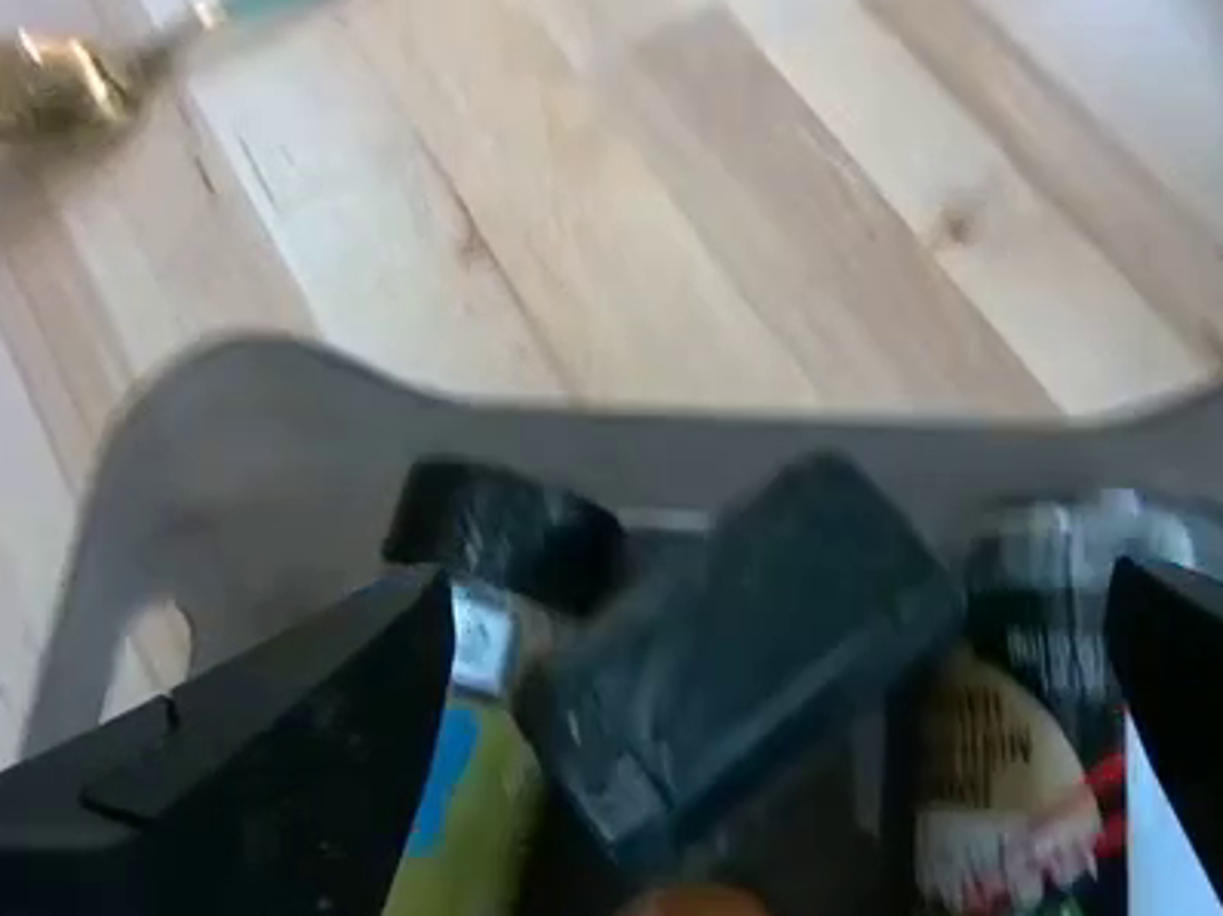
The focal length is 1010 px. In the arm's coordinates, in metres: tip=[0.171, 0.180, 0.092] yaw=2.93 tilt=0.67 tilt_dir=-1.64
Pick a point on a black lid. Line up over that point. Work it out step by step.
Black lid: at (508, 530)
Spot straight below the gripper: (814, 644)
Offset right in the picture ≈ -0.052 m
Offset up in the picture ≈ 0.022 m
Picture right, in the arm's axes = (cos(yaw), sin(yaw)) = (cos(2.93), sin(2.93)) = (-0.978, 0.210)
Picture up, in the arm's axes = (-sin(yaw), cos(yaw)) = (-0.210, -0.978)
Move = offset right × picture right + offset up × picture up = -0.052 × (-0.978, 0.210) + 0.022 × (-0.210, -0.978) = (0.046, -0.032) m
Target = tip + move = (0.171, 0.180) + (0.046, -0.032) = (0.217, 0.148) m
Length of the move = √(0.046² + (-0.032)²) = 0.056 m
Already lined up (within 0.02 m)? 0.056 ≥ 0.02, so no
